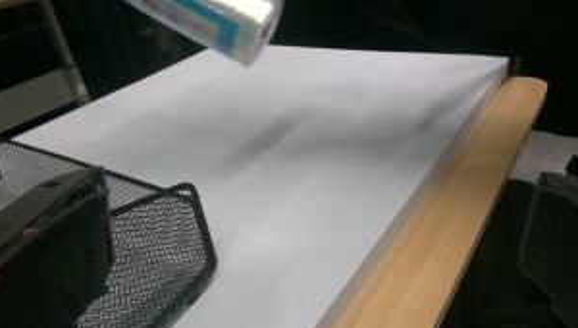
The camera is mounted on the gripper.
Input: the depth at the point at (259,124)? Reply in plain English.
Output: About 47.4 centimetres from the camera.
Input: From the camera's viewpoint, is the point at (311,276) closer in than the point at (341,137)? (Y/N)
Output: Y.
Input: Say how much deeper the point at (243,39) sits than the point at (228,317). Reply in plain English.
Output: By about 4.7 centimetres.
